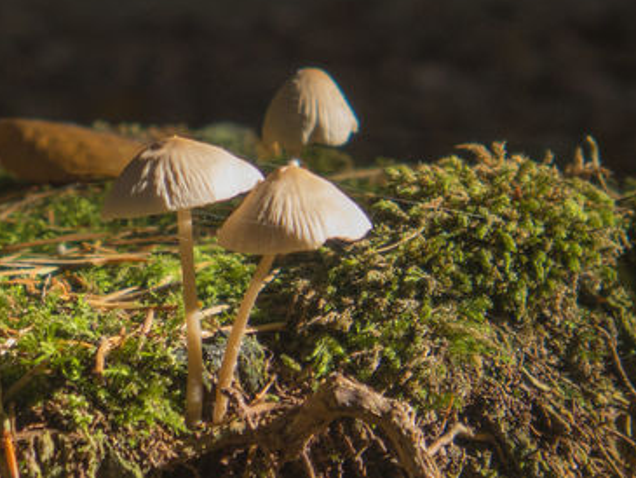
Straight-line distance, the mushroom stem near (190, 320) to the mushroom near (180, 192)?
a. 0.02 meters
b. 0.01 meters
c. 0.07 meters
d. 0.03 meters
d. 0.03 meters

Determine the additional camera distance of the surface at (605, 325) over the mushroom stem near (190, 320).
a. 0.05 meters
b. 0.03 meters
a. 0.05 meters

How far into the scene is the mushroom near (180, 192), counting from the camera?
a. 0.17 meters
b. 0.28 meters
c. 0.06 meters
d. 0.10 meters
a. 0.17 meters

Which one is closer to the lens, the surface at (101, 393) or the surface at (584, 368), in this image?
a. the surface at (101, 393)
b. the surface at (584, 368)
a. the surface at (101, 393)

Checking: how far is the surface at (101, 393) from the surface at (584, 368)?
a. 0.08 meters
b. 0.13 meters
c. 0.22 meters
b. 0.13 meters

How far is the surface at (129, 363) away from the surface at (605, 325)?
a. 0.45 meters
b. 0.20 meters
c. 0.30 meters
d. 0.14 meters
d. 0.14 meters

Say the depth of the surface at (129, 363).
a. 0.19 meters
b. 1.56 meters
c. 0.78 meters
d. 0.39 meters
a. 0.19 meters

